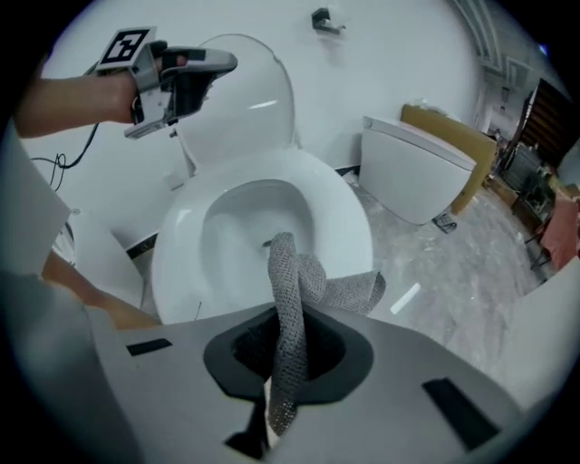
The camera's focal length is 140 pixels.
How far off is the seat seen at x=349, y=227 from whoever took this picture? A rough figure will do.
~17 cm

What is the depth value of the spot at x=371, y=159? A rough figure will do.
~79 cm

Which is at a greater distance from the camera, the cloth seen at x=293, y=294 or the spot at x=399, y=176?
The spot at x=399, y=176

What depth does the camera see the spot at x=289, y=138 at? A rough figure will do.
~38 cm

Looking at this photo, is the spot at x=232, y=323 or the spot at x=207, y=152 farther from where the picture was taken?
The spot at x=207, y=152

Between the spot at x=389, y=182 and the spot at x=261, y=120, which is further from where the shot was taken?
The spot at x=389, y=182

